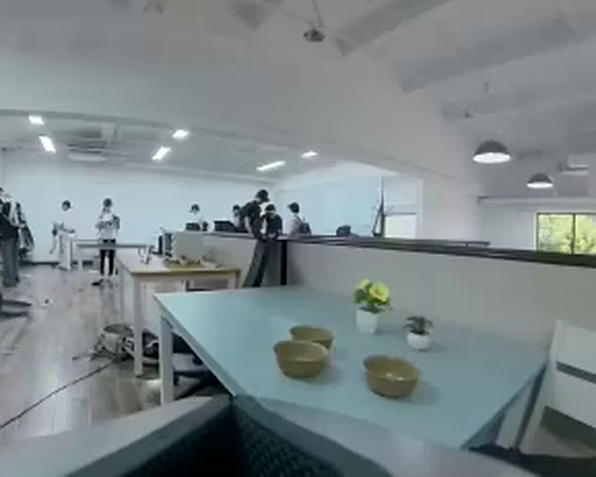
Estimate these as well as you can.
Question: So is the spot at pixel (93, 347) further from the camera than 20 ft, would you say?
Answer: No

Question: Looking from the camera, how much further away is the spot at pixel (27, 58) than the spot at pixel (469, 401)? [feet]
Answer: 5 ft

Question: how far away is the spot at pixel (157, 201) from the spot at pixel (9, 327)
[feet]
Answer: 12 ft

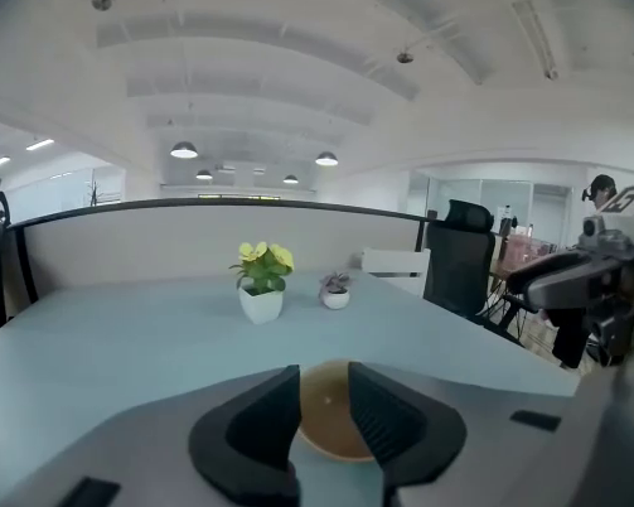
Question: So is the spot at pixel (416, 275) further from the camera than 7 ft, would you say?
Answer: No

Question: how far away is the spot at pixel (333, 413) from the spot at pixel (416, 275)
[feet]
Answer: 3 ft

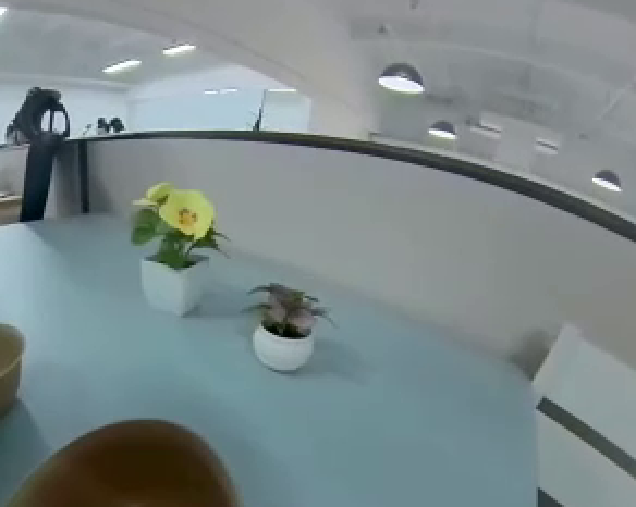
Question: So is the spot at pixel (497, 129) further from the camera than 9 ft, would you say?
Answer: Yes

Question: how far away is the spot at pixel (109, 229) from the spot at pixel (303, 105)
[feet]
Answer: 16 ft

